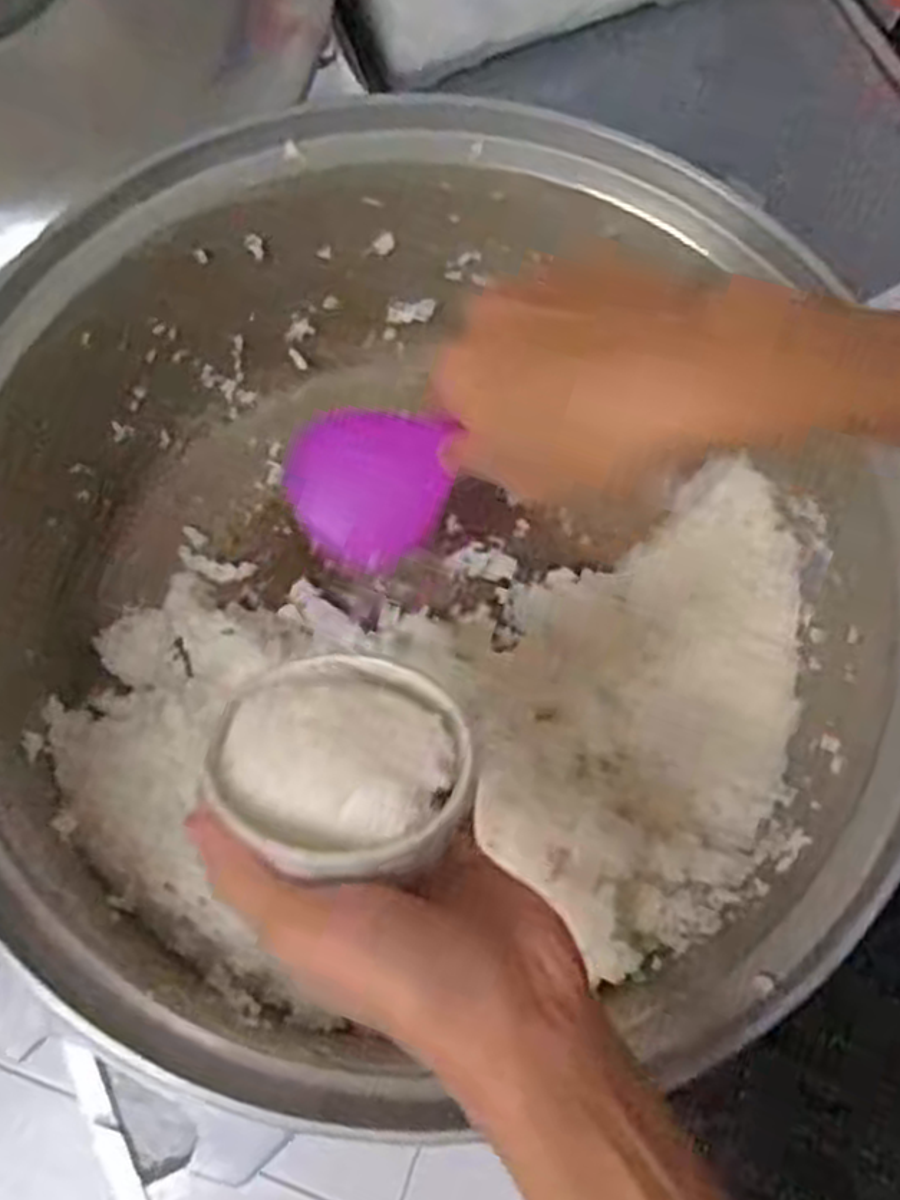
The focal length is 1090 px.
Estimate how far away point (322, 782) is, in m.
0.36
